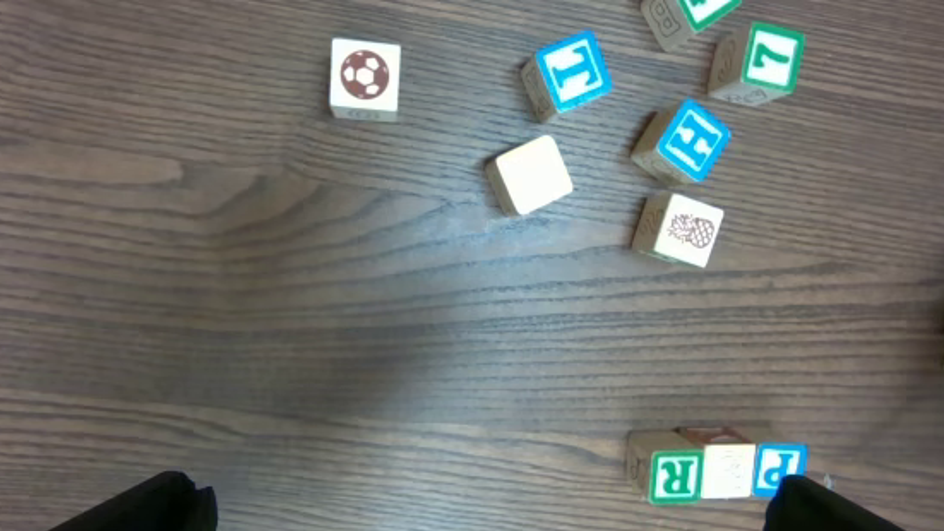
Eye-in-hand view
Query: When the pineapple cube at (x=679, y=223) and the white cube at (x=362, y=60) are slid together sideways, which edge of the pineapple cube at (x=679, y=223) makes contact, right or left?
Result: left
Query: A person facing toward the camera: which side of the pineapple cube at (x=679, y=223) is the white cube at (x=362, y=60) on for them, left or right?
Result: right
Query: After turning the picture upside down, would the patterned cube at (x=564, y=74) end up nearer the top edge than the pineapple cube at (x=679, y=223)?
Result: no
